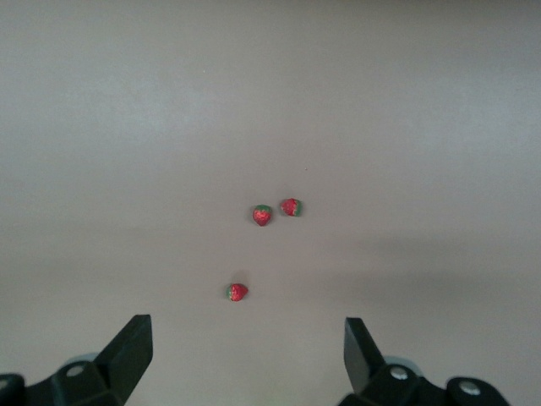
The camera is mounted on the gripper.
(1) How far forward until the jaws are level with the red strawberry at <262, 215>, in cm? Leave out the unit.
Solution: 40.9
